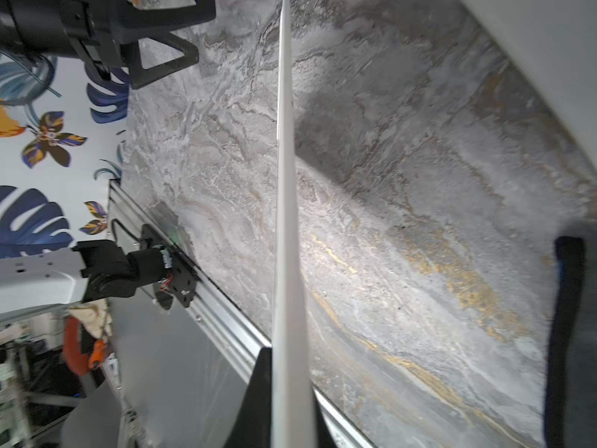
Q: How far away does the surface at [284, 352] sit from the point where this was shot?
[A] 17.0 centimeters
[B] 7.8 centimeters
[C] 37.4 centimeters
A: [B]
Q: What is the direct line distance between the surface at [274, 355] and the surface at [229, 52]?
[A] 19.0 centimeters
[B] 27.2 centimeters
[C] 55.5 centimeters
[D] 38.8 centimeters
A: [D]
Q: If you measured from the camera, would the surface at [158, 302] or the surface at [274, 355] be closer?
[A] the surface at [274, 355]
[B] the surface at [158, 302]
A: [A]
Q: Which of the surface at [125, 127] and the surface at [229, 52] is the camera farther from?
[A] the surface at [229, 52]
[B] the surface at [125, 127]
A: [B]
